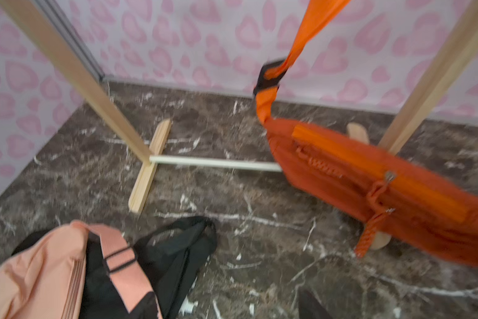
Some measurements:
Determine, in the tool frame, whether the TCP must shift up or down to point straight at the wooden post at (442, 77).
In the gripper's own frame, the vertical direction toward the wooden post at (442, 77) is up.
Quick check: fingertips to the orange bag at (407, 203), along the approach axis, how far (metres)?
The orange bag at (407, 203) lies ahead of the gripper tips, along the gripper axis, by 0.142m.
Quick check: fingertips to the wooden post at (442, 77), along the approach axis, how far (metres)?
The wooden post at (442, 77) lies ahead of the gripper tips, along the gripper axis, by 0.151m.
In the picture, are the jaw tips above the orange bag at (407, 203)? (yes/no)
No.
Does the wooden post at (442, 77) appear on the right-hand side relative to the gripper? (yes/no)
Yes.
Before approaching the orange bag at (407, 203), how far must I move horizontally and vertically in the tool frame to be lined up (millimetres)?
The in-plane displacement from the gripper axis to the orange bag at (407, 203) amounts to 210mm to the right and 57mm down.
